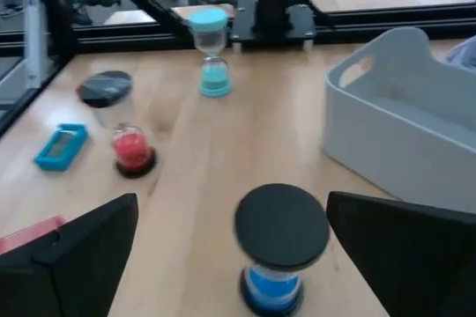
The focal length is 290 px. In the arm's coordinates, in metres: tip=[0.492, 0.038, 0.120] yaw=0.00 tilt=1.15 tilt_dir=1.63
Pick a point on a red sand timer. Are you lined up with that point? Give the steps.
Red sand timer: at (135, 153)
Spot straight below the gripper: (240, 248)
Offset right in the image: about -0.097 m
Offset up in the image: about 0.141 m
Image right, in the arm's axes = (cos(yaw), sin(yaw)) = (cos(0.00), sin(0.00)) = (1.000, 0.000)
Image up, in the arm's axes = (-sin(yaw), cos(yaw)) = (0.000, 1.000)
Move = offset right * image right + offset up * image up = -0.097 * (1.000, 0.000) + 0.141 * (0.000, 1.000) = (-0.097, 0.141) m
Target = tip + move = (0.492, 0.038) + (-0.097, 0.141) = (0.395, 0.179) m
Length of the move = sqrt((-0.097)^2 + 0.141^2) = 0.171 m
Lined up (within 0.02 m)? 0.171 >= 0.02, so no
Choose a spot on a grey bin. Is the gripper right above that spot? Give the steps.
Grey bin: at (407, 104)
Spot straight below the gripper: (240, 248)
Offset right in the image: about 0.200 m
Offset up in the image: about 0.207 m
Image right, in the arm's axes = (cos(yaw), sin(yaw)) = (cos(0.00), sin(0.00)) = (1.000, 0.000)
Image up, in the arm's axes = (-sin(yaw), cos(yaw)) = (0.000, 1.000)
Move = offset right * image right + offset up * image up = 0.200 * (1.000, 0.000) + 0.207 * (0.000, 1.000) = (0.200, 0.207) m
Target = tip + move = (0.492, 0.038) + (0.200, 0.207) = (0.692, 0.245) m
Length of the move = sqrt(0.200^2 + 0.207^2) = 0.288 m
Lined up (within 0.02 m)? 0.288 >= 0.02, so no
